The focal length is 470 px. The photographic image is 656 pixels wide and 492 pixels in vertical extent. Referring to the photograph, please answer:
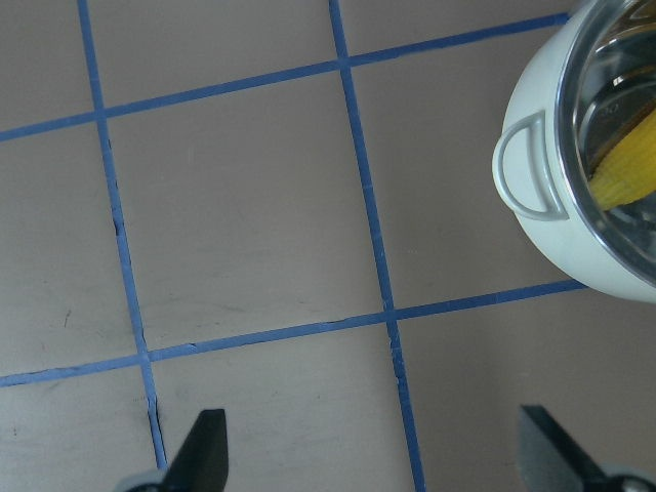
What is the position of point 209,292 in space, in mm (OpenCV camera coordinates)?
(-117, 45, 453)

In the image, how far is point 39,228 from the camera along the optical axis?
46.5cm

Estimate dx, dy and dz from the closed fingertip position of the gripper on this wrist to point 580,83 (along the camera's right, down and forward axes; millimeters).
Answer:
(147, -162, 142)

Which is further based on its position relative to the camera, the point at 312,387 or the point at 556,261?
the point at 312,387

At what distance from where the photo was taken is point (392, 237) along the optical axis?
439mm

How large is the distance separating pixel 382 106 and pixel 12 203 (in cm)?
37.4

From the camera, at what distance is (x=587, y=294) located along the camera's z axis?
42.6cm

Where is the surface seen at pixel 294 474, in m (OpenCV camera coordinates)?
(-0.036, 0.217, 0.449)

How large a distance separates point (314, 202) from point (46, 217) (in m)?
0.265

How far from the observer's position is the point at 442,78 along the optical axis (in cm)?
43.3

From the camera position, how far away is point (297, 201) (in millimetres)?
445

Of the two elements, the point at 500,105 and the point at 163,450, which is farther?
the point at 163,450

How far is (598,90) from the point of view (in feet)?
1.250

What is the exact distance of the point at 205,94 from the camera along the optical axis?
1.478 ft

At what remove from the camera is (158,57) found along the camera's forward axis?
1.489ft

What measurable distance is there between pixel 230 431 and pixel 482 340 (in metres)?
0.252

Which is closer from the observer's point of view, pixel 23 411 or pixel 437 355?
pixel 437 355

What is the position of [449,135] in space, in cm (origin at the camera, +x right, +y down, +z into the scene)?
(10.7, -10.0, 43.3)

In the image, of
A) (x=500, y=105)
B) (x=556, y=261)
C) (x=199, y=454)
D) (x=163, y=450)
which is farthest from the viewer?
(x=163, y=450)

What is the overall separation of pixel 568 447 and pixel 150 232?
0.417m

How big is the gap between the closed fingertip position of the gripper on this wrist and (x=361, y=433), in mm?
307

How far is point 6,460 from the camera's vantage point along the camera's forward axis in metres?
0.471

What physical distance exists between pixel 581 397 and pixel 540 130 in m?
0.259

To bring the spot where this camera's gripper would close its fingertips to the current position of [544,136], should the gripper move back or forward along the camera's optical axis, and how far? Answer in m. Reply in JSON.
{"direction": "forward", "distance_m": 0.146}

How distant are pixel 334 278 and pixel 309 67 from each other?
0.652ft

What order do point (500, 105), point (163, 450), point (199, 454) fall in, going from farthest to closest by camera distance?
point (163, 450) → point (500, 105) → point (199, 454)

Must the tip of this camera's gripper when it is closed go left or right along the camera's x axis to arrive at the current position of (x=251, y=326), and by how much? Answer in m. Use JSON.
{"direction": "left", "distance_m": 0.089}
